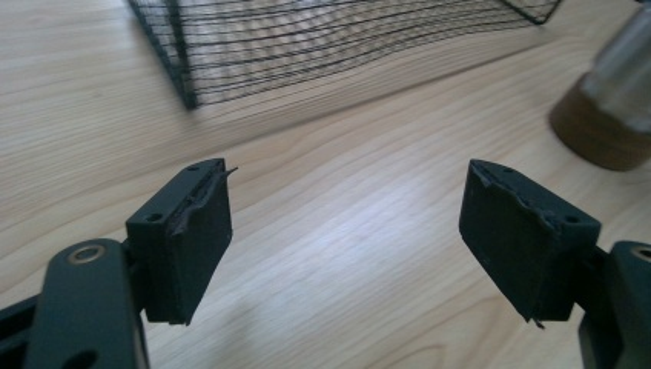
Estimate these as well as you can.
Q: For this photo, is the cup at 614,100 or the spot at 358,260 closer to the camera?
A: The spot at 358,260.
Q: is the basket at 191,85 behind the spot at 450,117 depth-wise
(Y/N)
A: N.
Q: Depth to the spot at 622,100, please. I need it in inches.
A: 7.6 inches.
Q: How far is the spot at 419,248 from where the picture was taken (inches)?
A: 6.5 inches.
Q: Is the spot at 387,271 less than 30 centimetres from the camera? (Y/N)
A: Y.
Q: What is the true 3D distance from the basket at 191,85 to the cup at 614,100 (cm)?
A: 24.4 centimetres.
